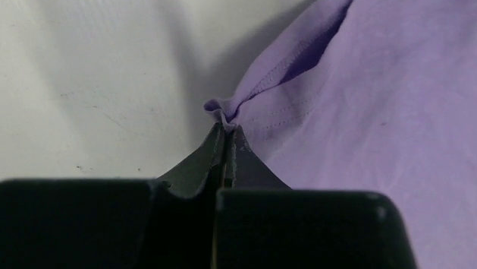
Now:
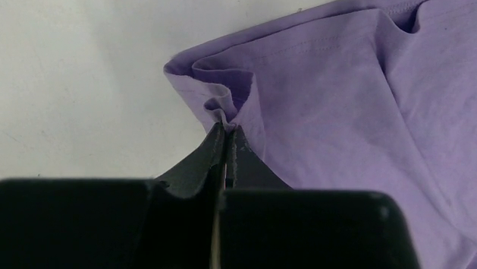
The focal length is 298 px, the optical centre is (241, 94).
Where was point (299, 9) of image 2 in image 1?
out of view
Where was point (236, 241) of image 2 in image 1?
on the gripper
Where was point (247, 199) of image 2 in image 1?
on the gripper
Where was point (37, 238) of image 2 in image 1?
on the gripper
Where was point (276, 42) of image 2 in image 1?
out of view
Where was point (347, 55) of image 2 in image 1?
out of view
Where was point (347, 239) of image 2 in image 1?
on the gripper
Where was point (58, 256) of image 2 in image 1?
on the gripper
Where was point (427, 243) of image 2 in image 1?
out of view
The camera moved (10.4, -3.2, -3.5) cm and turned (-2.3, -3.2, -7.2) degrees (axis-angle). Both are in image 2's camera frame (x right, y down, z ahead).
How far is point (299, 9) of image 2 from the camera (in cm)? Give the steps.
In image 1: out of view, so can't triangulate
Depth ≈ 19.0 cm
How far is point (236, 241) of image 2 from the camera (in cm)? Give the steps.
In image 1: it moves with the camera, so can't triangulate
Depth ≈ 3.0 cm
